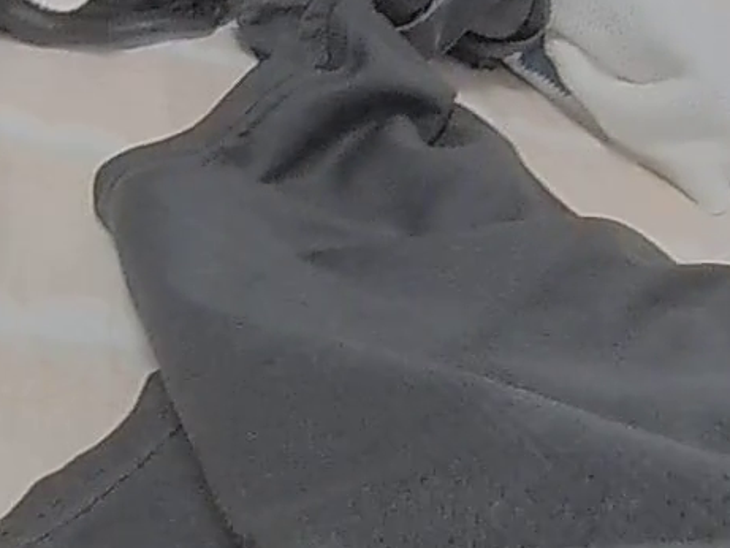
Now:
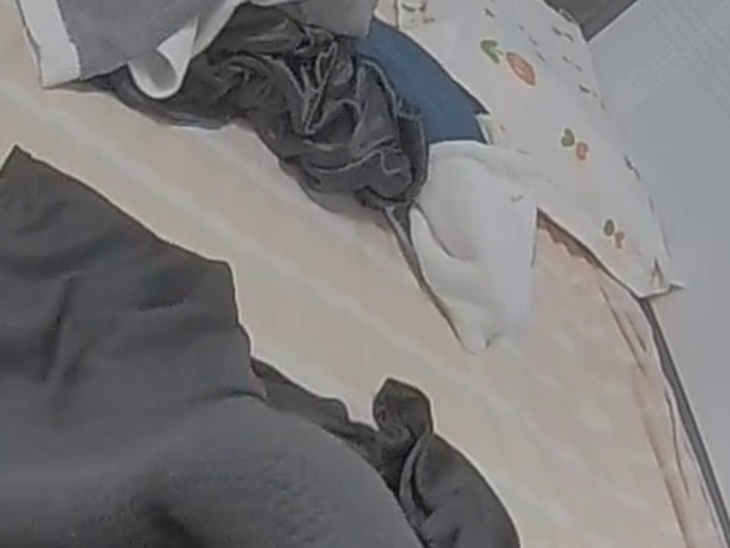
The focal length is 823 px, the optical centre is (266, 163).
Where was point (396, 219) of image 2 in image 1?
[530, 66]
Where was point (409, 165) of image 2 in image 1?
out of view
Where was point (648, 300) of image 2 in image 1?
out of view
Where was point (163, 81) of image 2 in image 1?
out of view
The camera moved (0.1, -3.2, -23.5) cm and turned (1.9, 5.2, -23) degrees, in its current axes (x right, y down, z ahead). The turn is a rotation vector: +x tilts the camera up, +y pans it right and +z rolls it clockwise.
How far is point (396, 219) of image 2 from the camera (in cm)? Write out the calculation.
In image 1: (530, 66)
Lens distortion: too large to triangulate
Depth ≈ 67.5 cm
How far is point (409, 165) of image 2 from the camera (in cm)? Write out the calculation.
In image 1: out of view, so can't triangulate
Depth ≈ 62.3 cm
